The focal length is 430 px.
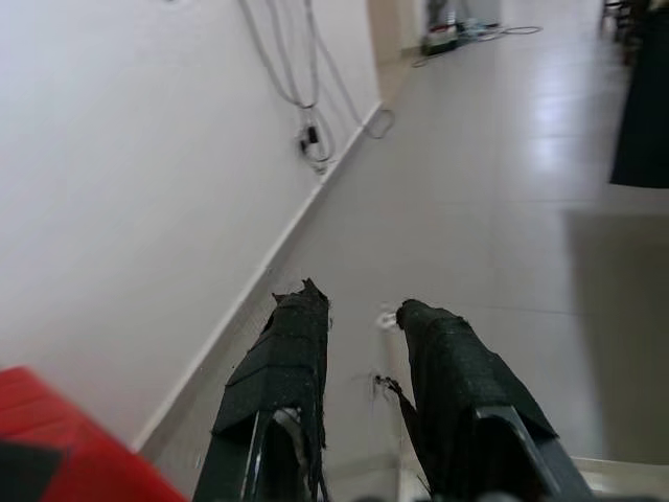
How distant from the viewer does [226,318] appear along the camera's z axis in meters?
1.227

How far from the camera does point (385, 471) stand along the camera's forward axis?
88.5cm

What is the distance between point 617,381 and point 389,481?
0.533 meters

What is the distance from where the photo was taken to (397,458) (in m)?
0.896

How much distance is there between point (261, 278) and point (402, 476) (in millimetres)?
728

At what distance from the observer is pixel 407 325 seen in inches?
3.98

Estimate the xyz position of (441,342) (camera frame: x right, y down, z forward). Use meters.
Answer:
(0.019, 0.016, 0.080)

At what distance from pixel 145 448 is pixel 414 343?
3.507 feet

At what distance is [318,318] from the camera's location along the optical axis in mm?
83

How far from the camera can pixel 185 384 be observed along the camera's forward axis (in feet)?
3.537

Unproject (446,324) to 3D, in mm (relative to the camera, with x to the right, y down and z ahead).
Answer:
(22, 14, 85)

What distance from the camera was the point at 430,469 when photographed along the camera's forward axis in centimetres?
8.2

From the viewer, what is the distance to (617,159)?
3.732 feet

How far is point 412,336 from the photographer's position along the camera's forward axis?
0.096 m

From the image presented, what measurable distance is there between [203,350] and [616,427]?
0.960 m

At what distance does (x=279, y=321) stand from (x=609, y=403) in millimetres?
1040

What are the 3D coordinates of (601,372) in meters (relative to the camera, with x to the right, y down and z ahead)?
(0.579, 0.257, 0.943)
